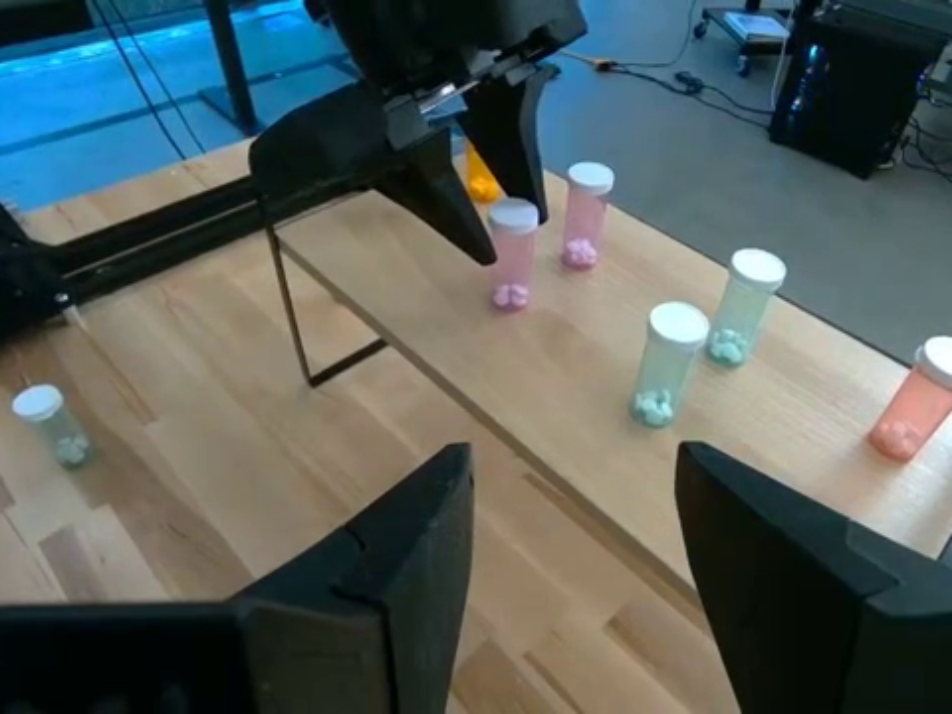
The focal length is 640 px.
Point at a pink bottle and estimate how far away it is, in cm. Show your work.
Position in the image: (951, 363)
Edges: (906, 379), (946, 415)
Apparent span = √((946 - 906)² + (415 - 379)²) = 54 px
True span ≈ 2.3 cm
Distance = focal length × true span / apparent span = 640 × 2.3 / 54 = 27.3 cm
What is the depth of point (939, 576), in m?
0.063
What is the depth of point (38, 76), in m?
2.827
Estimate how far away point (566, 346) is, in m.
0.360
